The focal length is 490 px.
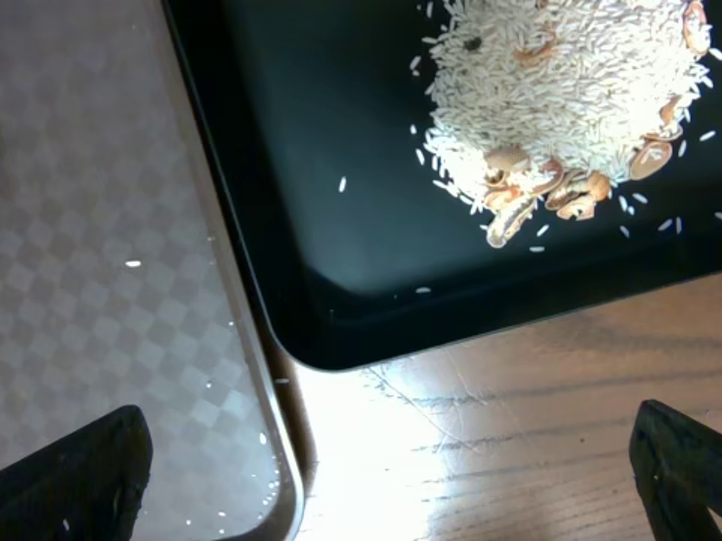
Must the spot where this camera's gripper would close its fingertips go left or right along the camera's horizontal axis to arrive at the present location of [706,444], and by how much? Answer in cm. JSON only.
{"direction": "right", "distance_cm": 4.9}

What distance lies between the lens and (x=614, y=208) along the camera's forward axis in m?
0.212

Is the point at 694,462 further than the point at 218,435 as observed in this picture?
No

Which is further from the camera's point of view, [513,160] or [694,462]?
[513,160]

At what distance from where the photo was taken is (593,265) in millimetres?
215

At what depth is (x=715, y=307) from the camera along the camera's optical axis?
21.6cm

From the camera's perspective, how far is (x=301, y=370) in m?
0.240

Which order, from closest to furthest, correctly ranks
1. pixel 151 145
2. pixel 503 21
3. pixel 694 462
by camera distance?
pixel 694 462 → pixel 503 21 → pixel 151 145

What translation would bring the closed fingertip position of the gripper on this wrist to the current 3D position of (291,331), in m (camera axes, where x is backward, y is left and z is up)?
(-0.112, 0.033, 0.009)

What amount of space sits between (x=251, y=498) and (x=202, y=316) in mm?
97

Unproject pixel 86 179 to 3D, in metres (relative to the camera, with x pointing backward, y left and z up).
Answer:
(-0.235, 0.130, 0.043)

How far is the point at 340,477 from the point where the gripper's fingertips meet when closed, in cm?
16.8

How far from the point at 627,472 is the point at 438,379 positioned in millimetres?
104

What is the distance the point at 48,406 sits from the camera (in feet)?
0.836

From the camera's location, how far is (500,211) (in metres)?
0.216

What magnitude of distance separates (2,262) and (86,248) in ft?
0.147

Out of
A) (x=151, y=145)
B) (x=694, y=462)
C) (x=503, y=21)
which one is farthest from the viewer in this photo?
(x=151, y=145)

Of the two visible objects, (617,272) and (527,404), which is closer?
(617,272)

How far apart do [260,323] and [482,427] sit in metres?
0.118

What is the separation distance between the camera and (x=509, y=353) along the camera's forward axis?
229 millimetres

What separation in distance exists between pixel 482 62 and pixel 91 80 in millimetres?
178

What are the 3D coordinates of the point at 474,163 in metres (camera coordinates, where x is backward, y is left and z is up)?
(-0.214, -0.050, 0.048)

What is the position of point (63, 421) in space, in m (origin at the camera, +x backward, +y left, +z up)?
(-0.255, 0.152, -0.078)

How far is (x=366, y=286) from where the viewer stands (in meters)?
0.229

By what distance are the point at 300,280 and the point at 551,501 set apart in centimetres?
16.5

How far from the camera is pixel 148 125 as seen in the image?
228 mm

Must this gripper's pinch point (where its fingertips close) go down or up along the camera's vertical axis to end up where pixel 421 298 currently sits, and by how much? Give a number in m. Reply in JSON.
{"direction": "up", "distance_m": 0.022}
